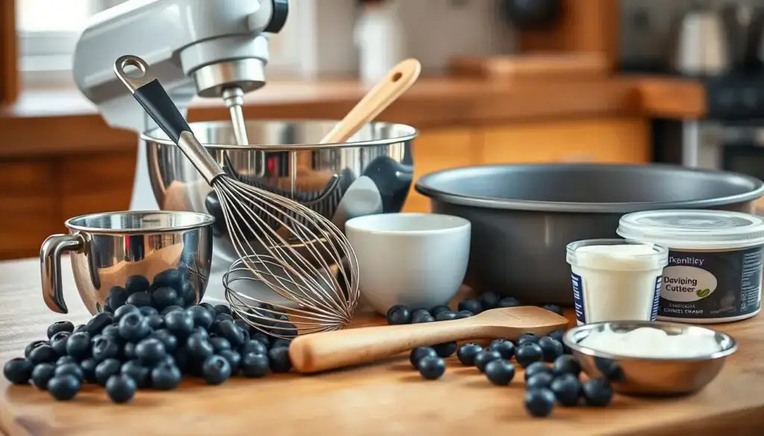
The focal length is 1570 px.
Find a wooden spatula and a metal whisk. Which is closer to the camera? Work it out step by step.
Wooden spatula: at (415, 336), depth ≈ 110.1 cm
Metal whisk: at (257, 239), depth ≈ 124.4 cm
Depths: 110.1 < 124.4
Answer: wooden spatula
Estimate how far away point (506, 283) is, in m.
1.263
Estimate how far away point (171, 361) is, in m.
1.053
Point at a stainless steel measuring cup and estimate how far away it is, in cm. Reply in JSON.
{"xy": [128, 255], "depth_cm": 113.4}
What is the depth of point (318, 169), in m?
1.246
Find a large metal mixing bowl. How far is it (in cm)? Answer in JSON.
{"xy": [289, 168], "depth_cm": 123.7}
